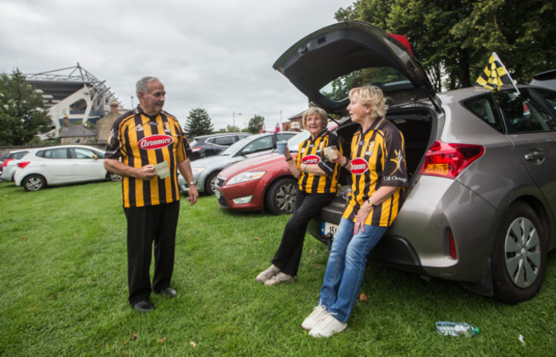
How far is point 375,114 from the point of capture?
2.18 metres

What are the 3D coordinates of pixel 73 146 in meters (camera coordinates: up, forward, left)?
(1.24, 12.06, 7.99)

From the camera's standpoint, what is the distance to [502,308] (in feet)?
7.01

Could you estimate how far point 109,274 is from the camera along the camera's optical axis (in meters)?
3.35

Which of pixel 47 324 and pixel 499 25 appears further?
pixel 499 25

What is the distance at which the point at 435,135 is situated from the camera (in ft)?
6.89

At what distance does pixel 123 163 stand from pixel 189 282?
1.31 meters

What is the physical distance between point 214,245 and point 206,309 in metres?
1.57

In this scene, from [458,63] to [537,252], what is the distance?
1671 centimetres

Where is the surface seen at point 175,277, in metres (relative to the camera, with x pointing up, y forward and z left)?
(-1.01, 3.13, 1.04)

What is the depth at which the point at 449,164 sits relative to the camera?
194cm

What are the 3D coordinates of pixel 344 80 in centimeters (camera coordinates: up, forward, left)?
(89, 282, -61)

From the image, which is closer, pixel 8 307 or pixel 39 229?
pixel 8 307

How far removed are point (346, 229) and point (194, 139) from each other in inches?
483

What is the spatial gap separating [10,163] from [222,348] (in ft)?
50.8

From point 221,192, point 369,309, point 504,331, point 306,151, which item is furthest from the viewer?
point 221,192

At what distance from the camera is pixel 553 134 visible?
2.54 m

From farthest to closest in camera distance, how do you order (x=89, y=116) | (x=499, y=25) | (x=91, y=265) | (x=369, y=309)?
1. (x=89, y=116)
2. (x=499, y=25)
3. (x=91, y=265)
4. (x=369, y=309)

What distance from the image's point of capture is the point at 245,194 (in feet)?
16.3

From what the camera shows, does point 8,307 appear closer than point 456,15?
Yes

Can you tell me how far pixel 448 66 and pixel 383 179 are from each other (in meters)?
17.4

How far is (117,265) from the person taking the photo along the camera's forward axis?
11.7ft

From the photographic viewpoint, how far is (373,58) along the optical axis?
8.05 ft
